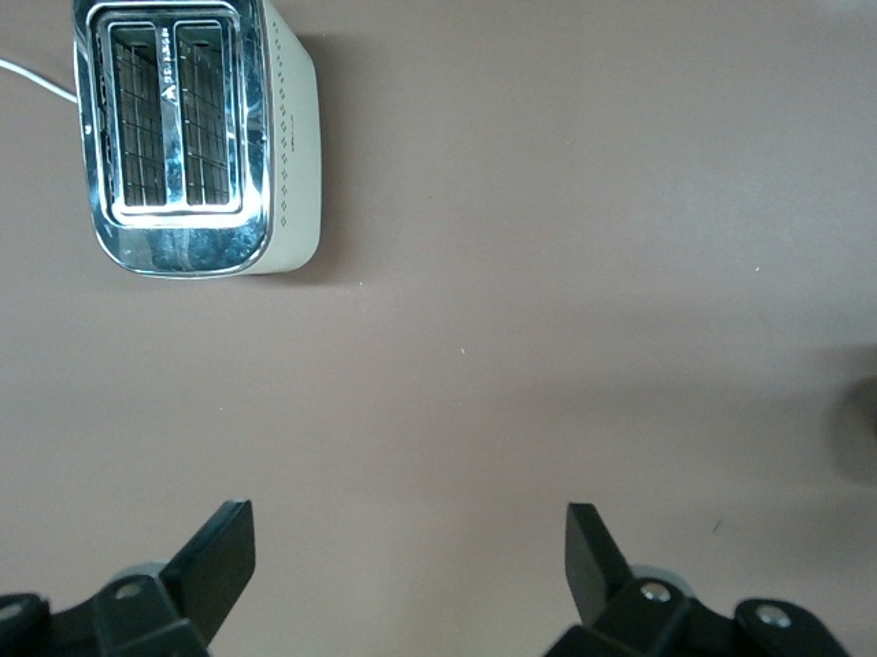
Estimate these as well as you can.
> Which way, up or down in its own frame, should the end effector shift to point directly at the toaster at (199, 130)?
up
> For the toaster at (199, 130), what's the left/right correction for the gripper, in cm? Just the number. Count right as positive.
-19.6
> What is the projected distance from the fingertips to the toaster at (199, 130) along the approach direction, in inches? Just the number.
11.9
